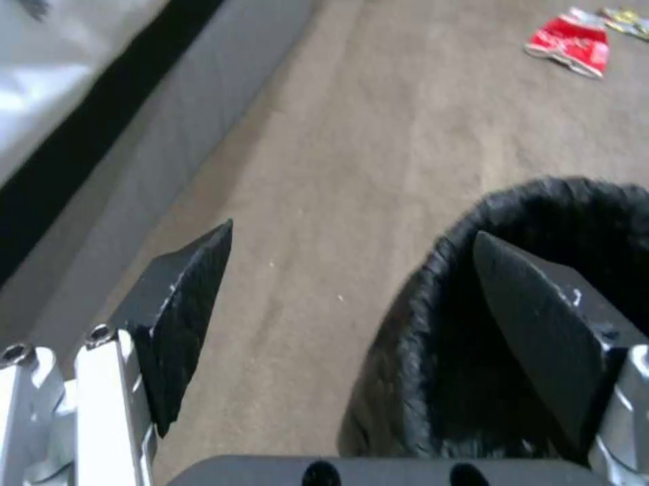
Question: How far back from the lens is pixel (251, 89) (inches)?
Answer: 28.1 in

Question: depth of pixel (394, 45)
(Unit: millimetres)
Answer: 830 mm

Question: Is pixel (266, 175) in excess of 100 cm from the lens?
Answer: No

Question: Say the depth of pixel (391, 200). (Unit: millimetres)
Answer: 596 mm

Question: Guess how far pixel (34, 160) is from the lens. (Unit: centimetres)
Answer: 28.9 cm

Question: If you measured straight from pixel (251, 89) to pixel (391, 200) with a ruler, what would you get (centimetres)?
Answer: 35.9 cm

